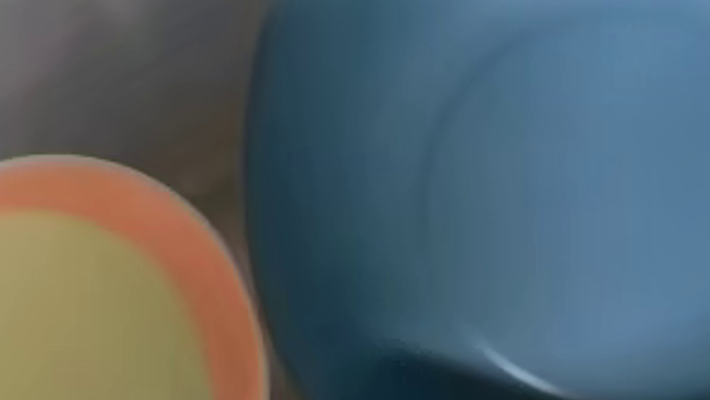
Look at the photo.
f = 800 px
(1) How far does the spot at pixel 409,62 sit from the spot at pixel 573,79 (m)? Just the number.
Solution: 0.041
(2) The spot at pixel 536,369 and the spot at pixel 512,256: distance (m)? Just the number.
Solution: 0.027
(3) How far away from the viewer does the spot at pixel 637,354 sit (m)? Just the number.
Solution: 0.196
